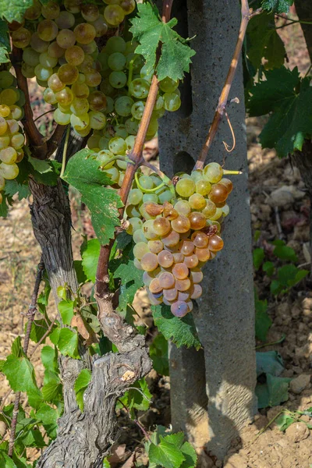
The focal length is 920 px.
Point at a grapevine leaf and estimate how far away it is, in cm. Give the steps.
Pixel: (95, 193)
Edge pixels: (76, 153), (113, 236)
Span in the image = √((113 − 76)² + (236 − 153)²) = 91 px
Real span ≈ 10.5 cm
Depth = focal length × real span / span in the image = 920 × 10.5 / 91 = 106.2 cm
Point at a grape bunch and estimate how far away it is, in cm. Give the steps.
Pixel: (178, 234)
Edge pixels: (161, 303), (196, 170)
Span in the image = √((196 − 161)² + (303 − 170)²) = 138 px
Real span ≈ 15.6 cm
Depth = focal length × real span / span in the image = 920 × 15.6 / 138 = 104.0 cm
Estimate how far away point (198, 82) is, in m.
1.327
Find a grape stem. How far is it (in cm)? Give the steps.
Pixel: (65, 151)
Edge pixels: (61, 178), (69, 125)
Span in the image = √((69 − 61)² + (178 − 125)²) = 54 px
Real span ≈ 6.5 cm
Depth = focal length × real span / span in the image = 920 × 6.5 / 54 = 110.7 cm
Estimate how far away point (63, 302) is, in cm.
125.5
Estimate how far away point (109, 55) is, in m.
1.081
